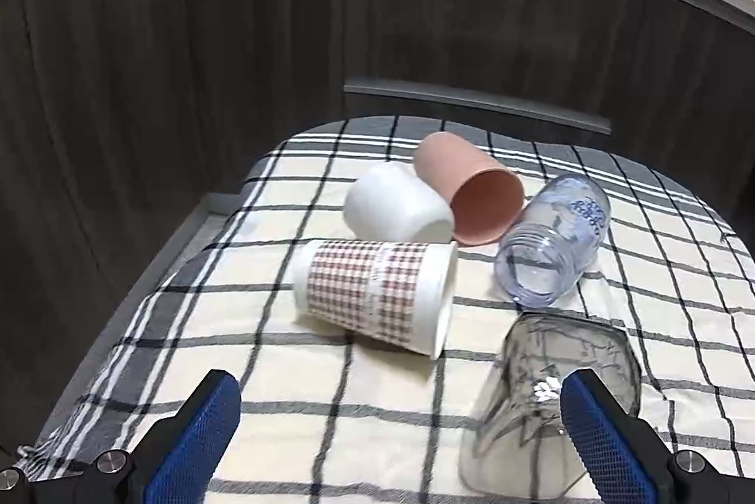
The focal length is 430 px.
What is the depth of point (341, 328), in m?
0.280
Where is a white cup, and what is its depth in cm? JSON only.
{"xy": [388, 204], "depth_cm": 30.3}
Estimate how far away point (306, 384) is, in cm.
24.6
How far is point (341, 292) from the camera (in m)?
0.249
